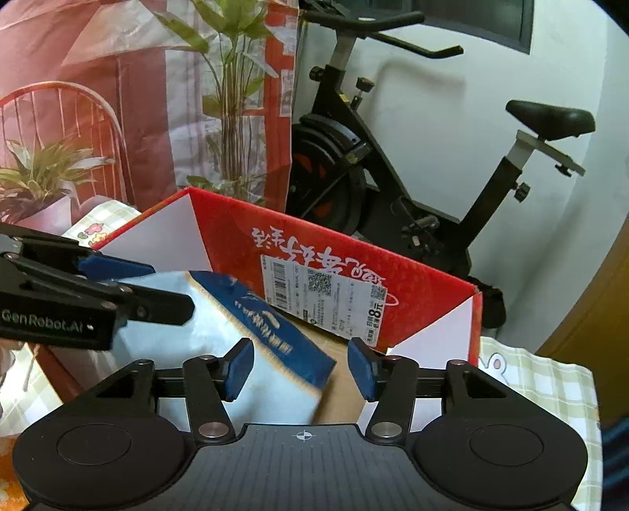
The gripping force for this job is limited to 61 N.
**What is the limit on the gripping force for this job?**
61 N

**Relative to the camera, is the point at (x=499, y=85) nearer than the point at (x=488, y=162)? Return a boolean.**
true

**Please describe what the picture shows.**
A black gripper is positioned at an open red box holding a blue and white packet, with a second gripper at the left, a plant-patterned backdrop and an exercise bike behind.

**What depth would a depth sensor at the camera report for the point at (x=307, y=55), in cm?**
85.9

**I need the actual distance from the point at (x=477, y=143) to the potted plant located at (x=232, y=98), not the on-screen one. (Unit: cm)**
80.7

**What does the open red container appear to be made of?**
It appears to be made of cardboard.

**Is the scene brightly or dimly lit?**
Brightly

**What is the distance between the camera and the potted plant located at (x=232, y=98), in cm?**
64.0

